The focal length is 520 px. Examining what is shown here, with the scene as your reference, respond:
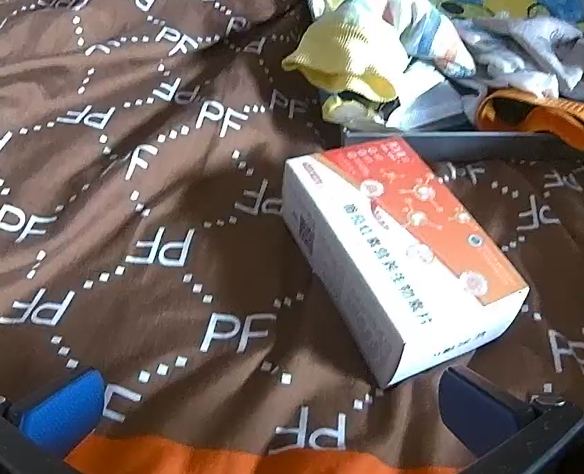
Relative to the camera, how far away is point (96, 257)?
0.267 m

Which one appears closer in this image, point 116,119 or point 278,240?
point 278,240

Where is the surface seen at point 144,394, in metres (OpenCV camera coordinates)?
(-0.062, 0.066, 0.206)

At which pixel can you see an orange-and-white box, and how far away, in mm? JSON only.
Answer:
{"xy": [404, 253], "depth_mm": 242}

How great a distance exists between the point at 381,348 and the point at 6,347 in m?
0.174

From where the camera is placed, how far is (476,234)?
0.254 meters

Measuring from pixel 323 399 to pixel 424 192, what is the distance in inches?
4.80

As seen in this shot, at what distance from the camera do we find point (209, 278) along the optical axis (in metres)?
0.269

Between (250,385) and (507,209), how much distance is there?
0.698ft

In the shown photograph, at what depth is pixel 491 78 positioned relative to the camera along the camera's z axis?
383 mm

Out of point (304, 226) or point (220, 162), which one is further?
point (220, 162)

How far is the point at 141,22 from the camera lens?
382 mm

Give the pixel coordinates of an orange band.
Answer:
(539, 114)

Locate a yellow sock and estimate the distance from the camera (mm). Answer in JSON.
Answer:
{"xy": [338, 59], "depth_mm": 349}

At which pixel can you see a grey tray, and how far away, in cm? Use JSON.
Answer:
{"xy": [508, 148], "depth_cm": 35.8}

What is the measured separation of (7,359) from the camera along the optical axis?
20.9 centimetres

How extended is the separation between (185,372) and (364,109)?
214 millimetres

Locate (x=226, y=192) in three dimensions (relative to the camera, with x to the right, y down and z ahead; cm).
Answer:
(-4.1, -2.8, 32.0)

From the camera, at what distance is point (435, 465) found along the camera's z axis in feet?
0.674

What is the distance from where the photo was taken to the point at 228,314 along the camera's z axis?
0.254 m

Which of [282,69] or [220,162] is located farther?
[282,69]
